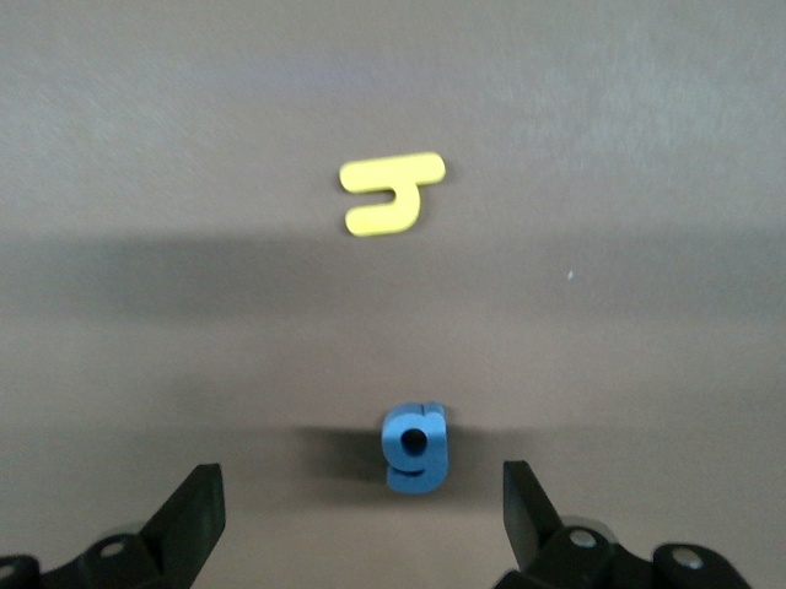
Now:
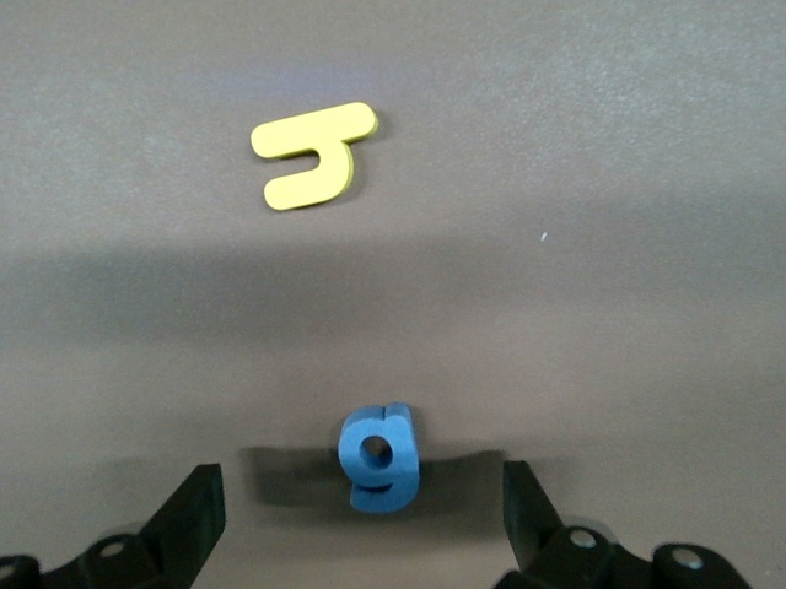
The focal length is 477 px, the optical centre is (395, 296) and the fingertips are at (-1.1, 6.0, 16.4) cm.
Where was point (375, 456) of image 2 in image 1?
[412, 445]
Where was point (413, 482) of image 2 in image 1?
[442, 469]
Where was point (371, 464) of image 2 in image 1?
[408, 452]
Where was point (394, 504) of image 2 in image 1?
[425, 486]
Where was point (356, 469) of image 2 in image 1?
[395, 456]
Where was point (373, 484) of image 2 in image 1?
[409, 468]
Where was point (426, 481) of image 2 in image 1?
[453, 465]
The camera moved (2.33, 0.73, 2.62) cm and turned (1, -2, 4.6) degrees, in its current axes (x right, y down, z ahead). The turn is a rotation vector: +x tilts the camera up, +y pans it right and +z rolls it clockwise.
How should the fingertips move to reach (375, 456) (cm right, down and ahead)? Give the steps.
Match in image 1: (412, 445)
Lens distortion: small
Corrected for the turn = (412, 445) rotated by (-1, 2, -4.6) degrees = (441, 452)
Shift in x = 441 - 375 = 66 px
Pixels from centre = 441 - 395 = 46 px
Depth = (focal length × move right - pixels from centre × move ahead) / shift = (477 × 2.33 - 46 × 2.62) / 66 = (1111.41 - 120.52) / 66 = 990.89 / 66 = 15.0 cm
Right of the camera = (x - centre x) × depth / focal length = (375 - 395) × 15.0 / 477 = -0.6 cm
Down from the camera = (y - centre y) × depth / focal length = (456 - 296) × 15.0 / 477 = 5.0 cm
Offset = (right, down, depth) - fingertips = (-0.6, 5.0, 15.0) - (-1.1, 6.0, 16.4) = (0.5, -1.0, -1.4) cm
Is that point where the fingertips would close? maybe
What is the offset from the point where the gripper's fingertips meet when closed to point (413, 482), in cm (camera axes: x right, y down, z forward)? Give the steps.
Match in image 1: (442, 469)
Lens distortion: small
Corrected for the turn = (442, 469) rotated by (-1, 2, -4.6) degrees = (473, 474)
Shift in x = 473 - 413 = 60 px
Pixels from centre = 473 - 395 = 78 px
Depth = (focal length × move right - pixels from centre × move ahead) / shift = (477 × 2.33 - 78 × 2.62) / 60 = (1111.41 - 204.36) / 60 = 907.05 / 60 = 15.1 cm
Right of the camera = (x - centre x) × depth / focal length = (413 - 395) × 15.1 / 477 = 0.6 cm
Down from the camera = (y - centre y) × depth / focal length = (482 - 296) × 15.1 / 477 = 5.9 cm
Offset = (right, down, depth) - fingertips = (0.6, 5.9, 15.1) - (-1.1, 6.0, 16.4) = (1.7, -0.1, -1.3) cm
Is that point where the fingertips would close? yes
